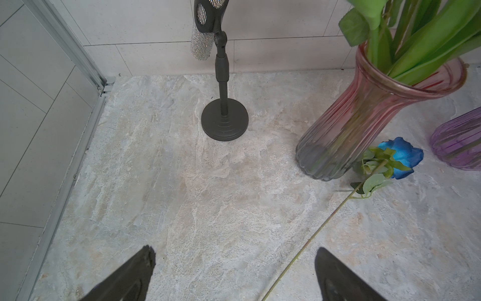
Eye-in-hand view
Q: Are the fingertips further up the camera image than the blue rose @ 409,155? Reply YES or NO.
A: NO.
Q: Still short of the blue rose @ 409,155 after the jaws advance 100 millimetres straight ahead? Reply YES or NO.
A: YES.
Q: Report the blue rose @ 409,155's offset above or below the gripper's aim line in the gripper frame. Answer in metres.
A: Down: 0.048 metres.
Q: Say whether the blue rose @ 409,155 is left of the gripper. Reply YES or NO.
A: NO.
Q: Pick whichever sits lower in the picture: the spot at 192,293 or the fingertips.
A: The spot at 192,293.
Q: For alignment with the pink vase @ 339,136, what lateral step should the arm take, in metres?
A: Right: 0.161 metres.
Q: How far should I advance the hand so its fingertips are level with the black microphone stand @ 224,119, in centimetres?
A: Approx. 32.2 centimetres.
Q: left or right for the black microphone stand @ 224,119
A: Left.
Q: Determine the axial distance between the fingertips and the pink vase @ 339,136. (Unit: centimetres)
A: Approx. 17.9 centimetres.
